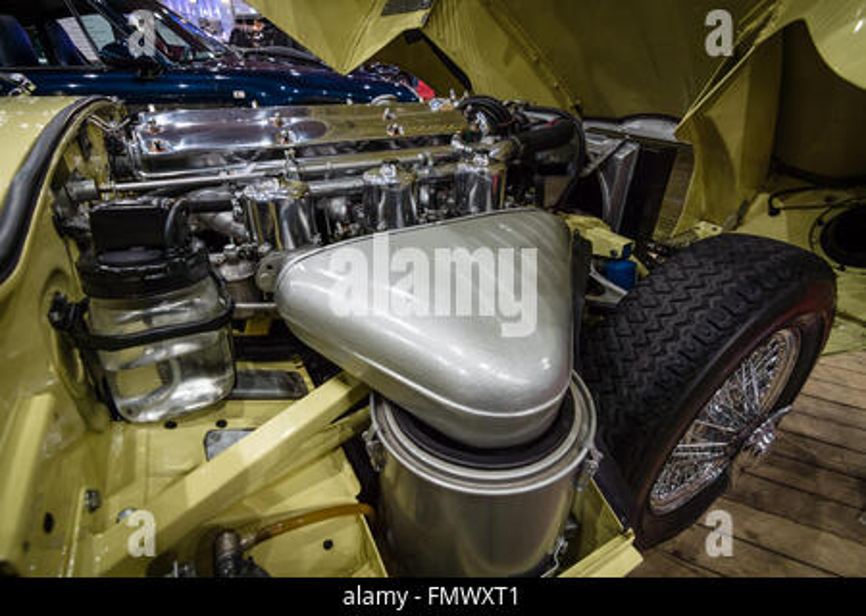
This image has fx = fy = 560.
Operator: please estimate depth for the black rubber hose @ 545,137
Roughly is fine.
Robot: Roughly 108 cm
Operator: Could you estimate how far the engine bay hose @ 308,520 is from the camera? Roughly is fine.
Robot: Roughly 64 cm
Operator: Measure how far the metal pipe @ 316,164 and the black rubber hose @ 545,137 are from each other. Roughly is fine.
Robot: Roughly 46 cm
